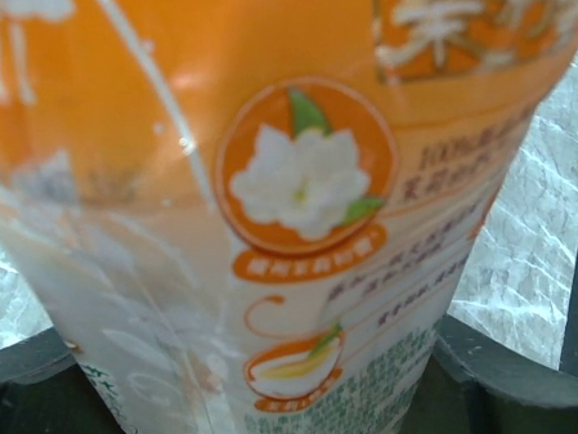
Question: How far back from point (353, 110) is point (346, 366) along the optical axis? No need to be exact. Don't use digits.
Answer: Two centimetres.

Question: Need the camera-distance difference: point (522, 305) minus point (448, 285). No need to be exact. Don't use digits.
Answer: Twenty-four centimetres.

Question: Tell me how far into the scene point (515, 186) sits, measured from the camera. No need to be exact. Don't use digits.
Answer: Thirty-five centimetres.

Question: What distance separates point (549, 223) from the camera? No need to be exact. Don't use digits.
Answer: Thirty-four centimetres.

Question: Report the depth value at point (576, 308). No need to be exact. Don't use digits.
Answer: Thirty-two centimetres.

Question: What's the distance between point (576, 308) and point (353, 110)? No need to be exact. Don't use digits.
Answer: Thirty-three centimetres.

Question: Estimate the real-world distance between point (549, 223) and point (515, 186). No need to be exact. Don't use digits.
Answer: Three centimetres.

